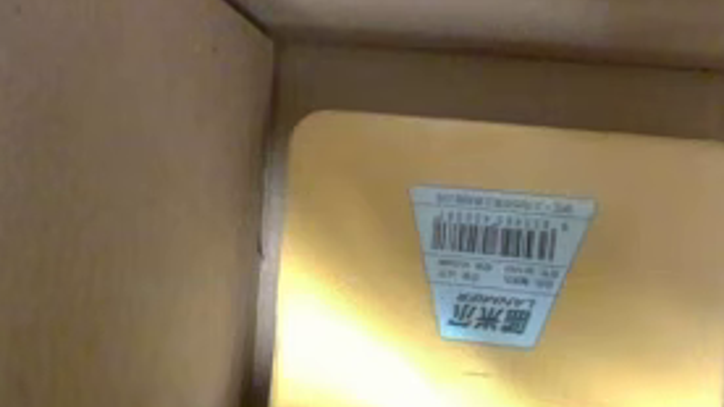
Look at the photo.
Operator: From the camera's point of view, is the surface at (473, 153) or the surface at (1, 48) farther away? Reply in plain English.
Robot: Of the pair the surface at (1, 48) and the surface at (473, 153), the one farther out is the surface at (473, 153).
Operator: Say the depth of the surface at (691, 72). Answer in meters. Round it. Reply in plain English.
Robot: The distance between the lens and the surface at (691, 72) is 0.16 m.
Operator: So which is further, the surface at (405, 400) or the surface at (268, 132)? Reply in plain English.
Robot: Of the surface at (405, 400) and the surface at (268, 132), the one sitting further away is the surface at (268, 132).
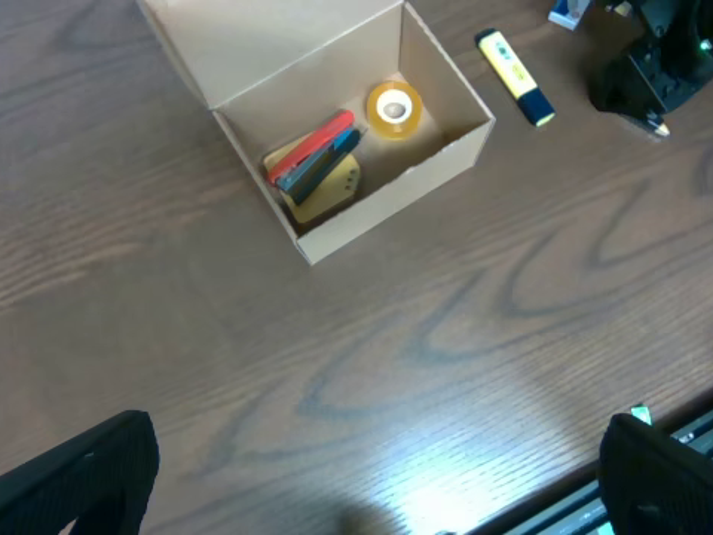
Operator: From the camera's point of view, is the surface at (571, 234) or the surface at (657, 52) farther away? Reply in plain English.
Robot: Of the pair the surface at (657, 52) and the surface at (571, 234), the one farther out is the surface at (571, 234).
Operator: Say the depth of the surface at (223, 416). Answer in meters. Round it. Reply in plain English.
Robot: The distance between the lens and the surface at (223, 416) is 0.45 m.
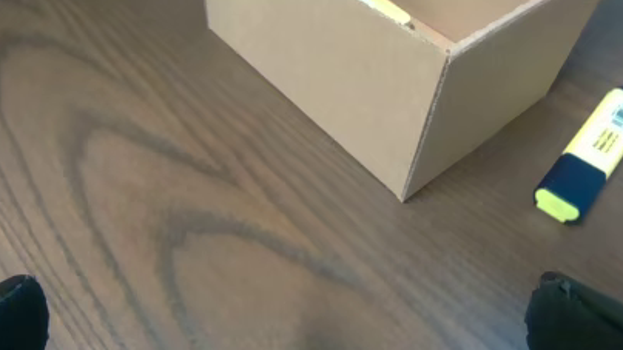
Operator: From the camera's point of view, is the surface at (276, 249) or the surface at (165, 108) farther away? Reply in plain English.
Robot: Of the pair the surface at (165, 108) and the surface at (276, 249), the one farther out is the surface at (165, 108).
Operator: Say the depth of the surface at (154, 341). Answer in meters. Round it. Reply in plain English.
Robot: The distance between the lens and the surface at (154, 341) is 0.22 m.
